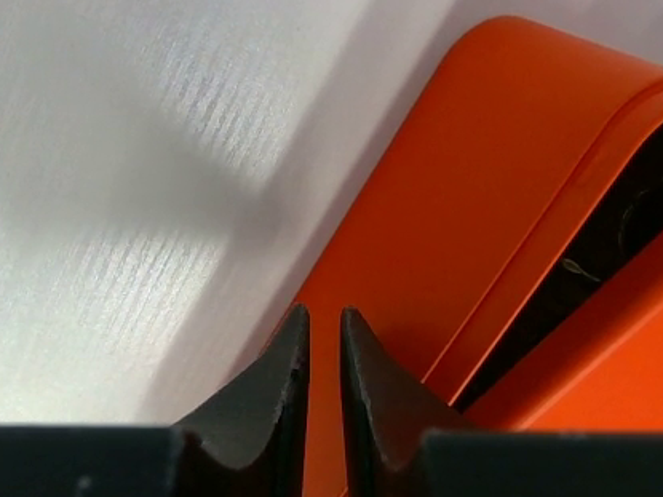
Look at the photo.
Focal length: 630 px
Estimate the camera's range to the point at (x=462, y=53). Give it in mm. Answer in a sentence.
In this image, the depth of the point at (x=462, y=53) is roughly 157 mm.
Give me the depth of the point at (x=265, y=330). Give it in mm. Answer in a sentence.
In this image, the depth of the point at (x=265, y=330) is roughly 179 mm.
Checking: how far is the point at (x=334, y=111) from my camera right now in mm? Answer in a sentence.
The point at (x=334, y=111) appears at a camera distance of 153 mm.
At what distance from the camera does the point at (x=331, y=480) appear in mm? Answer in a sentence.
From the lens, the point at (x=331, y=480) is about 151 mm away.
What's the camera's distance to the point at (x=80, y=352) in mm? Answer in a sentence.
The point at (x=80, y=352) has a depth from the camera of 153 mm.
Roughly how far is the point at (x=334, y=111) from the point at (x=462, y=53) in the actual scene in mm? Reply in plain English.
Straight-line distance, the point at (x=334, y=111) to the point at (x=462, y=53): 36 mm.
